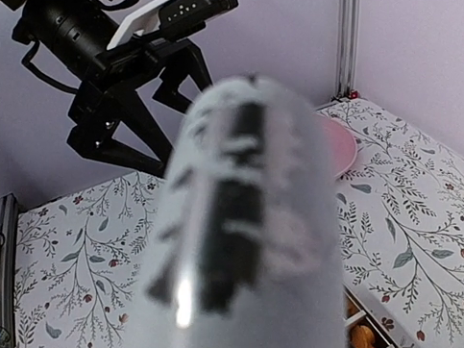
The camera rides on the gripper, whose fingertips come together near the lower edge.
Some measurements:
For the fingertips to be even with the pink plate at pixel 343,150, the arm must advance 398 mm.
To grasp the pink plate at pixel 343,150, the jaws have to slide right.
